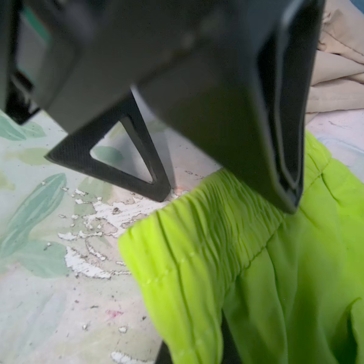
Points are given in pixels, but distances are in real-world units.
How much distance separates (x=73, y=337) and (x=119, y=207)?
0.261 feet

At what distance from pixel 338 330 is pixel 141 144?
0.17 metres

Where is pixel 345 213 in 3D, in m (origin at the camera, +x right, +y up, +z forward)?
(0.136, -0.025, 0.161)

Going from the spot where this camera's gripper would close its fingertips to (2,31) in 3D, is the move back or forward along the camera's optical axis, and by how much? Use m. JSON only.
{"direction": "back", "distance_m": 0.035}

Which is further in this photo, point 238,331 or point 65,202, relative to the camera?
point 65,202

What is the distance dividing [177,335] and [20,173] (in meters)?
0.17

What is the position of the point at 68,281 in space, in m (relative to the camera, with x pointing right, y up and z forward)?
(-0.073, -0.061, 0.136)

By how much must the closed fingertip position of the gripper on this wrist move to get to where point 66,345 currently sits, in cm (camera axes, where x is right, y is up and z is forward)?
(-7.2, -3.5, 2.8)

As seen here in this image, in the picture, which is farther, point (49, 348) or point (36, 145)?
point (36, 145)

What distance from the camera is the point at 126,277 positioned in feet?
0.46

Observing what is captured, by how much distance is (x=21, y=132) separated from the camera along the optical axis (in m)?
0.19

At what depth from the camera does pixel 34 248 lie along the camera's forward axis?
0.14 m

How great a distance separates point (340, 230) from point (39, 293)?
21.7cm

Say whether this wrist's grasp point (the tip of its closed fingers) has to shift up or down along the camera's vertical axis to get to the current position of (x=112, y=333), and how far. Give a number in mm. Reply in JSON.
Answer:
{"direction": "down", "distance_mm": 33}

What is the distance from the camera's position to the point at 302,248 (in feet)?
0.48

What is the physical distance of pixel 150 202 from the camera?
16.8cm

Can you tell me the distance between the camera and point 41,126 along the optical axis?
0.627 feet

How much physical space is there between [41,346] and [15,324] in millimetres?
20

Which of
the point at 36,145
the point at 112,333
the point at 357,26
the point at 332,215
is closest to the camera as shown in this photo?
the point at 112,333

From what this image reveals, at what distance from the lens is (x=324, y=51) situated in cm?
24.3

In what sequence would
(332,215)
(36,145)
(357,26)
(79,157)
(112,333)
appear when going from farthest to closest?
(357,26) > (36,145) > (332,215) > (112,333) > (79,157)

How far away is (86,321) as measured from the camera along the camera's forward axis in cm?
12.7

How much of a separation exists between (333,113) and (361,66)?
63 mm

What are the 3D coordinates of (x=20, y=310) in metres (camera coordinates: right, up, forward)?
(-0.097, -0.072, 0.127)

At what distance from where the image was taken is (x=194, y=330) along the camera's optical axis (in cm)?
7.1

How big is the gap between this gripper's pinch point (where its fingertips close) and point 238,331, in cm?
4.5

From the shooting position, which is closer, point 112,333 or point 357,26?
point 112,333
